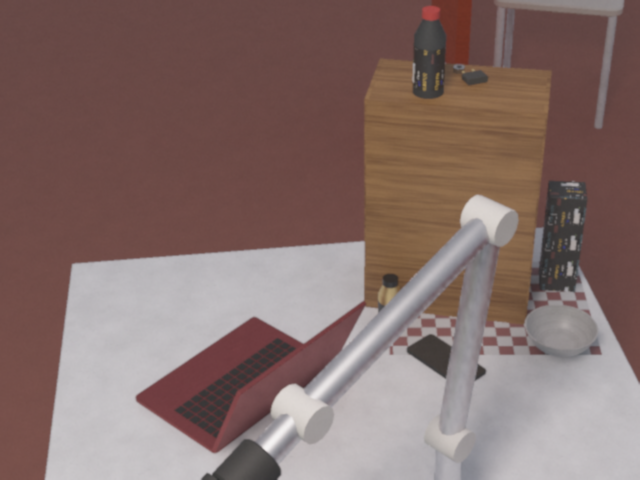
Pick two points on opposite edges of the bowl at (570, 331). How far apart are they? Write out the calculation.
Actual size ~ 13.0 cm
Endpoints: (526, 331), (597, 331)
Apparent size = 597 - 526 = 71 px
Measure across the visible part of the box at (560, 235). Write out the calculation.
Actual size ~ 7.3 cm
Endpoints: (543, 234), (581, 238)
Apparent size = sqrt((581 - 543)**2 + (238 - 234)**2) = 38 px
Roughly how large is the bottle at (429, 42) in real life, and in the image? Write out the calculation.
Actual size ~ 16.0 cm
Endpoints: (427, 98), (431, 6)
Apparent size = sqrt((431 - 427)**2 + (98 - 6)**2) = 92 px
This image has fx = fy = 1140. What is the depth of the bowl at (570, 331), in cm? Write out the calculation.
Depth = focal length * actual size / apparent size = 1140 * 13.0 / 71 = 208.7 cm
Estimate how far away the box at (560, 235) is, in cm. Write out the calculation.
Depth = focal length * actual size / apparent size = 1140 * 7.3 / 38 = 219.0 cm
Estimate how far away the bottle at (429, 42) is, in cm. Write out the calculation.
Depth = focal length * actual size / apparent size = 1140 * 16.0 / 92 = 198.3 cm
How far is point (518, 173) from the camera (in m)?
2.007
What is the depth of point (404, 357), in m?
2.116
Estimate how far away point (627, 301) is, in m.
3.263
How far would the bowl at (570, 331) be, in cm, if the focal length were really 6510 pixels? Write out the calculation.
Depth = focal length * actual size / apparent size = 6510 * 13.0 / 71 = 1192.0 cm
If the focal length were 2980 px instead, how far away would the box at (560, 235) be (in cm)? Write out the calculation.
Depth = focal length * actual size / apparent size = 2980 * 7.3 / 38 = 572.5 cm
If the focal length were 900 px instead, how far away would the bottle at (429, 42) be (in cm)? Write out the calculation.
Depth = focal length * actual size / apparent size = 900 * 16.0 / 92 = 156.5 cm
